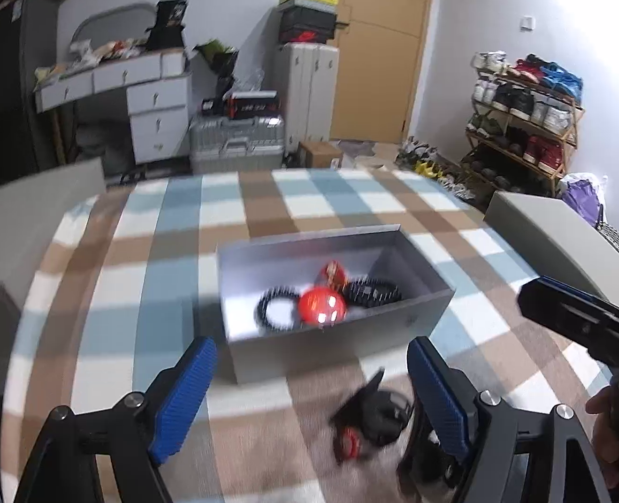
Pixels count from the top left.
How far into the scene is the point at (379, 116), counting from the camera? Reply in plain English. 2.18 metres or so.
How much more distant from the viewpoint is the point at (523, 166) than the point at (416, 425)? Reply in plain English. 1.13 metres.
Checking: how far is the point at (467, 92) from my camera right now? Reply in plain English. Depth: 1.63 metres.
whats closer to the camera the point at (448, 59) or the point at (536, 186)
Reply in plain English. That's the point at (536, 186).
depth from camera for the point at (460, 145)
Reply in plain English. Approximately 1.83 metres.
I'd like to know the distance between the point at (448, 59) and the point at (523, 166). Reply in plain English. Somewhere around 1.10 metres.
